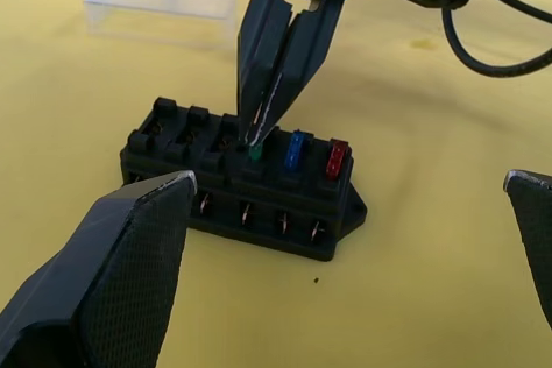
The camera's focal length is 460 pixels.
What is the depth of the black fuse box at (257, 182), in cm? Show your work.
Actual size ≈ 10.5 cm
Edges: (123, 150), (366, 209)
Size in the image = √((366 − 123)² + (209 − 150)²) = 250 px
Depth = focal length × actual size / size in the image = 460 × 10.5 / 250 = 19.3 cm
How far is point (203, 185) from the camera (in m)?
0.181
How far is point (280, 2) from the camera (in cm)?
17.1
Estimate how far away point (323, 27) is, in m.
0.176
